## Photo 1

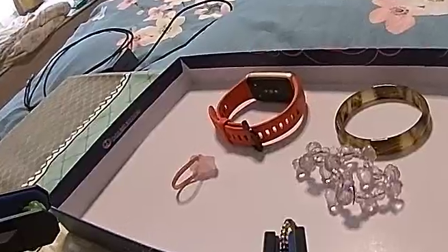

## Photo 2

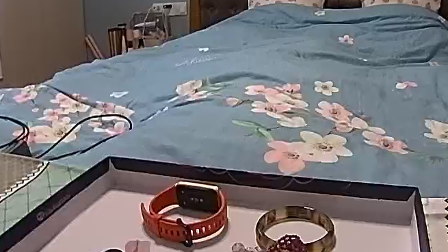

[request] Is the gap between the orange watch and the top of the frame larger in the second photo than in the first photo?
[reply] Yes.
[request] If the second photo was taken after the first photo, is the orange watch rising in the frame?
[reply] No.
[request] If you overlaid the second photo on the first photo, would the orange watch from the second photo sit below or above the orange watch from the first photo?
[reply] Below.
